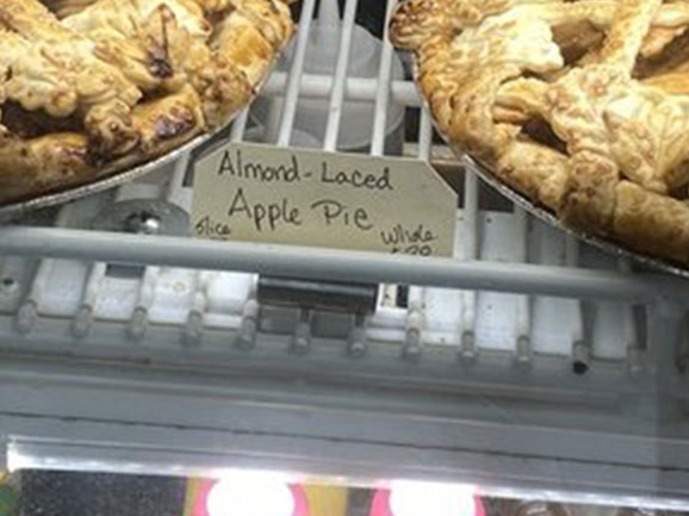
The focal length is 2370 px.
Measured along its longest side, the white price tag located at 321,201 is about 86 mm.
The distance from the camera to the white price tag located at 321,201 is 783 mm.
